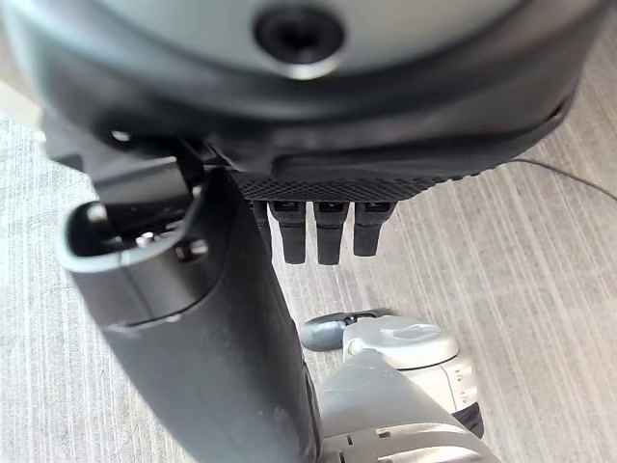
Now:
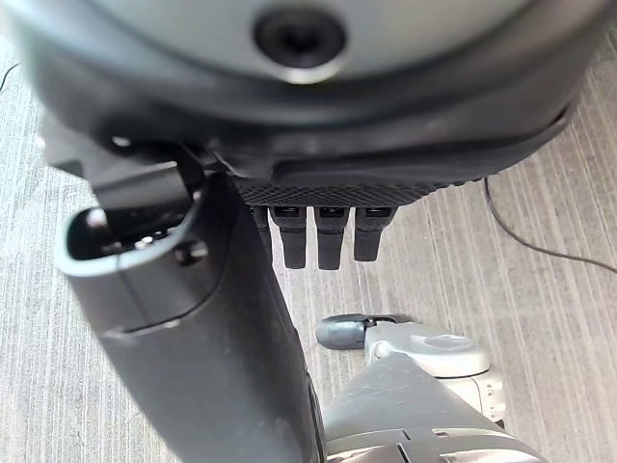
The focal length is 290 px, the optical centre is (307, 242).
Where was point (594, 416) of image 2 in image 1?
[579, 385]
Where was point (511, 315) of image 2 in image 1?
[487, 296]
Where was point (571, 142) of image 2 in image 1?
hidden
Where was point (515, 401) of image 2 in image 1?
[500, 380]
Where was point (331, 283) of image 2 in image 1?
[309, 285]
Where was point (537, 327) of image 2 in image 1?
[513, 305]
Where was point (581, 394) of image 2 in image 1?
[563, 365]
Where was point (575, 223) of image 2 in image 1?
[537, 200]
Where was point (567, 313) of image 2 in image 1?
[539, 287]
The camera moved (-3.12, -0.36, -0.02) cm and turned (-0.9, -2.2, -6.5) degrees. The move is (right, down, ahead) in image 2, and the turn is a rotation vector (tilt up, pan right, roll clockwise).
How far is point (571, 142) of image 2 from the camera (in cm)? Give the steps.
Match in image 1: hidden, so can't triangulate
Depth ≈ 60.0 cm
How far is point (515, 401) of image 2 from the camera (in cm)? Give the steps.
Match in image 1: (500, 380)
Lens distortion: small
With the camera's turn undone = (500, 380) rotated by (0.9, 2.2, 6.5) degrees = (498, 400)
Disparity in x = 498 - 515 = -17 px
Pixels from centre = 498 - 307 = 191 px
Depth = (focal length · move right - pixels from centre · move ahead) / disparity = (290 · (-3.12) - 191 · (-0.02)) / (-17) = (-904.8 - (-3.82)) / (-17) = -900.98 / (-17) = 53.0 cm
